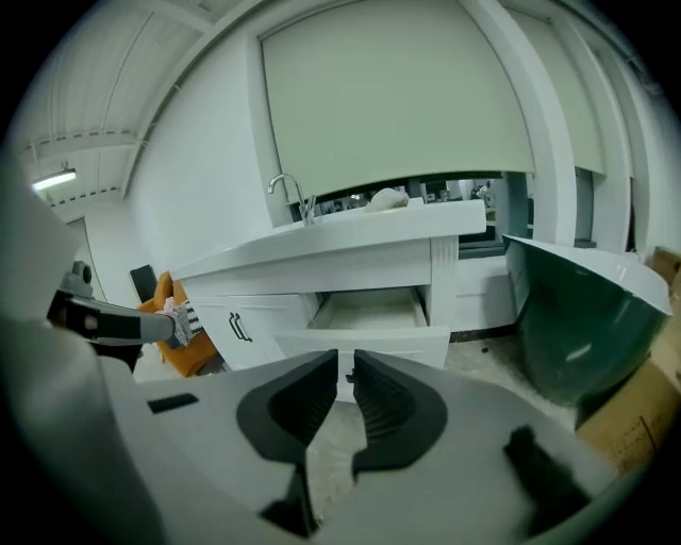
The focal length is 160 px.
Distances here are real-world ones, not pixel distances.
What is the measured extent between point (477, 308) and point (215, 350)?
169.6 centimetres

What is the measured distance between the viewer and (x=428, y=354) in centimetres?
20.9

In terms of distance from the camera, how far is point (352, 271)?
0.314 m

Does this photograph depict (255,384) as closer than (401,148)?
Yes

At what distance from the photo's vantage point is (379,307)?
18.44 inches

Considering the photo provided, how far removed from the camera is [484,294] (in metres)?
0.700

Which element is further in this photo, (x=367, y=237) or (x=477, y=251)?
(x=477, y=251)

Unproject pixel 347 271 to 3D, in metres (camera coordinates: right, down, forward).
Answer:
(0.007, -0.001, 0.317)

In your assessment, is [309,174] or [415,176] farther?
[309,174]

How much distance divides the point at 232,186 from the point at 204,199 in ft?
1.164

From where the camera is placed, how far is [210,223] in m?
0.983

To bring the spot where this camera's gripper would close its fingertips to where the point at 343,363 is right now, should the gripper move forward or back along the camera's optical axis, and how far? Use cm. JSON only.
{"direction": "forward", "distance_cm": 14.7}

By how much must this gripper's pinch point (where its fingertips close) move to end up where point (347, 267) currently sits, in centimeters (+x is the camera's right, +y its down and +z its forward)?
(1.4, -6.3, 20.7)

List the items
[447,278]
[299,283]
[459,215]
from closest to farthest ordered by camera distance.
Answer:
[459,215]
[447,278]
[299,283]

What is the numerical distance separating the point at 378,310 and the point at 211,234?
132.0cm

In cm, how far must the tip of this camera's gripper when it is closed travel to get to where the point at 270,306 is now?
36.5

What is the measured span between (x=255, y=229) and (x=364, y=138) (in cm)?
81.5

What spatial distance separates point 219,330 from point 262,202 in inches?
27.39

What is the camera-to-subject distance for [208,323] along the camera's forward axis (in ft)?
1.915

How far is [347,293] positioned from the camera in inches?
19.26

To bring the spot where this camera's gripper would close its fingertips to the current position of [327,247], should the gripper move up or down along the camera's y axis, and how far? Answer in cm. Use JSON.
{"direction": "up", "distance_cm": 9.6}

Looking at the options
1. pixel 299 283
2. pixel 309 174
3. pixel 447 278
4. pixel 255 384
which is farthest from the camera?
pixel 309 174

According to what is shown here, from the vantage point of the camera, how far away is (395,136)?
68.4 centimetres

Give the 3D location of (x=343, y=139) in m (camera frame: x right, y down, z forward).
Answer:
(-0.003, -0.748, 0.754)

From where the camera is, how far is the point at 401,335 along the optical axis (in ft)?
0.690

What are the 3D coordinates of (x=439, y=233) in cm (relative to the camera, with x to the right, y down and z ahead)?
(14.1, -5.7, 21.2)

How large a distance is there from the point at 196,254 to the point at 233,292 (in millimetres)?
1272
